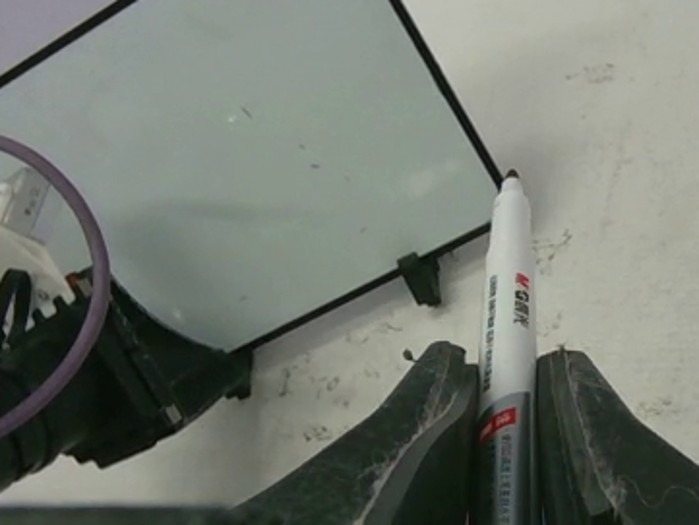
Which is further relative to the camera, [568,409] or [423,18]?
[423,18]

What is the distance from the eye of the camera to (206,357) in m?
0.528

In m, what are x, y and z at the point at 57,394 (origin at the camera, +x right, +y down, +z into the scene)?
(-0.136, 0.063, 0.438)

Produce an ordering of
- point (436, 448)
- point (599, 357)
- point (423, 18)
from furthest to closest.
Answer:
point (423, 18) > point (599, 357) > point (436, 448)

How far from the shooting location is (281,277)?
0.537 meters

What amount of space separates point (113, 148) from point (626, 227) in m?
0.298

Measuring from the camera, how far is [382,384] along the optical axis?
1.659ft

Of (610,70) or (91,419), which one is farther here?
(610,70)

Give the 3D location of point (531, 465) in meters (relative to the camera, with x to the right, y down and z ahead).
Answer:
(0.025, 0.028, 0.112)

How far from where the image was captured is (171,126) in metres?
0.503

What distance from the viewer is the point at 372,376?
1.689 feet

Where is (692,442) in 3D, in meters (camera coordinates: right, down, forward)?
(0.160, 0.085, 0.373)

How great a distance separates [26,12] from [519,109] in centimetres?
57.5

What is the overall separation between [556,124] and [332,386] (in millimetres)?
222

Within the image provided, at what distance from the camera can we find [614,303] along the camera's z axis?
441 millimetres

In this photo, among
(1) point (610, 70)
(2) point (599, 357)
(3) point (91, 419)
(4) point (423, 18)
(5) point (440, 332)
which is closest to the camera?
(2) point (599, 357)

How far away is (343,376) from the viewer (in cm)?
52.8

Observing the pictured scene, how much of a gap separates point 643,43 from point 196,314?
0.341 m

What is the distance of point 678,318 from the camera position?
411mm

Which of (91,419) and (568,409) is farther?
(91,419)

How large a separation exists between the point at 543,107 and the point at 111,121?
268 millimetres

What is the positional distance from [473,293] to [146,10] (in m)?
0.238

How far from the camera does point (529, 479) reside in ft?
0.362
